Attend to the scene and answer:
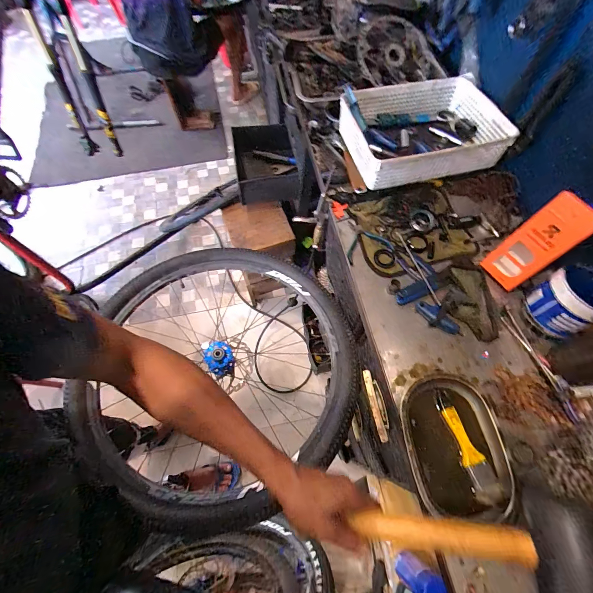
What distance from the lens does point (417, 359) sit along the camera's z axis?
1.800ft

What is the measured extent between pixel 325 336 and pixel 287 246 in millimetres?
554

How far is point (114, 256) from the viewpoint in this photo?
1589 mm

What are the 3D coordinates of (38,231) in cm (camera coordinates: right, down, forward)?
(-137.8, -34.7, 159.1)

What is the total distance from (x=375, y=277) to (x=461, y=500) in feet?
1.299

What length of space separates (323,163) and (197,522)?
32.23 inches

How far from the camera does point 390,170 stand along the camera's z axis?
0.622m

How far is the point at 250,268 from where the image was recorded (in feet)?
2.870

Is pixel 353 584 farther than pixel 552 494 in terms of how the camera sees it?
Yes

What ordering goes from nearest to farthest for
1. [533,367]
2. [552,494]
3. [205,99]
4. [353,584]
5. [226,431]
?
[226,431] < [552,494] < [533,367] < [353,584] < [205,99]

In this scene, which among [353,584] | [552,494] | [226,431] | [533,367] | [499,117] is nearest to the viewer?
[226,431]

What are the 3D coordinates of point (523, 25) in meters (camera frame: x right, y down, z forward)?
(0.437, -0.520, 0.572)

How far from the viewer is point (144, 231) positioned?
1.657 metres

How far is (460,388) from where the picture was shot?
51.2 cm

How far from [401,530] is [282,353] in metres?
1.085

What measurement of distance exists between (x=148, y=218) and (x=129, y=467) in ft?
4.881

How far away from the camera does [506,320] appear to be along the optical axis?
0.562 meters

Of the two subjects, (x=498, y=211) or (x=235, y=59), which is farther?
(x=235, y=59)

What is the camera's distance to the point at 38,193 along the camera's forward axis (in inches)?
66.99

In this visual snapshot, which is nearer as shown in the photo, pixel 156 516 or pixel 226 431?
pixel 226 431

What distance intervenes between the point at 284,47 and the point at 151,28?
1.090 m

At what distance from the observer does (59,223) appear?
1.656 m

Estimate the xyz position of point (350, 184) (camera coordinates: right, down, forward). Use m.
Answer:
(0.128, -0.266, 0.705)
